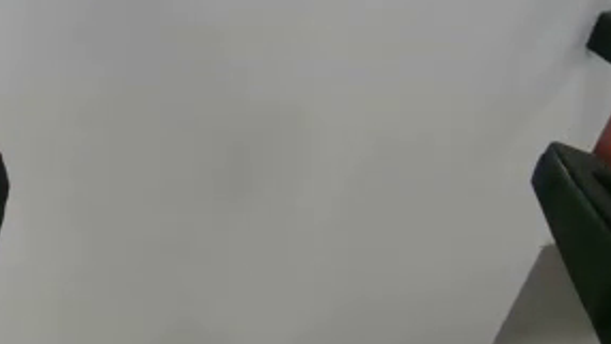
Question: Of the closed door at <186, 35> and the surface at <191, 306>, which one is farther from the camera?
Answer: The surface at <191, 306>.

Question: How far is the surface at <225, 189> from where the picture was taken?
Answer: 34.7 centimetres.

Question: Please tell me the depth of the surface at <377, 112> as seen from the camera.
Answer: 35.6 centimetres.

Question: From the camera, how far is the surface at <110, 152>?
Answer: 30.5 centimetres.

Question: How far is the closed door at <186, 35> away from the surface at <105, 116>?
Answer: 4.9 centimetres.

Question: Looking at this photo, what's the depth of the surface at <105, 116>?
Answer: 29.3 centimetres.

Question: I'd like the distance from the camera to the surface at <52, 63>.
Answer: 26.8 centimetres.

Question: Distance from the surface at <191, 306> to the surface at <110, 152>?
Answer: 12.7 centimetres.

